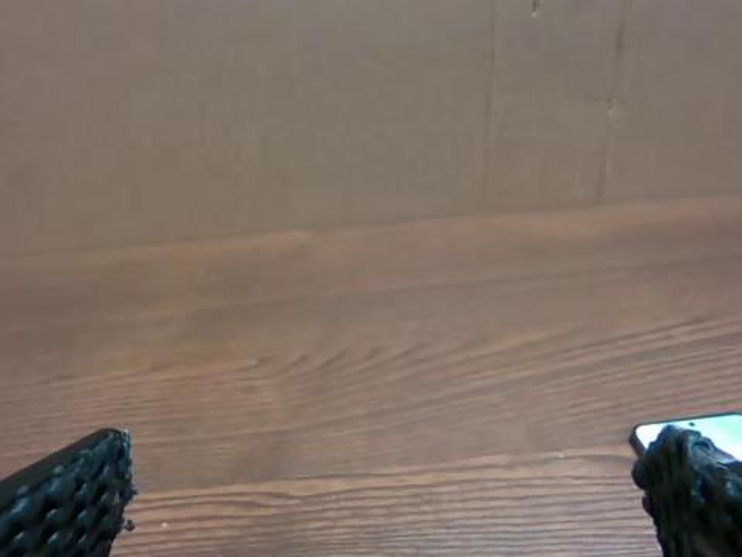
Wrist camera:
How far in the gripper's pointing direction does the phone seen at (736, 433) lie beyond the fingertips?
About 6 in.
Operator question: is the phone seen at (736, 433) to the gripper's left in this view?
No.
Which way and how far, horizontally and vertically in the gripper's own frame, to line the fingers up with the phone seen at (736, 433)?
Right 8 in, down 5 in.
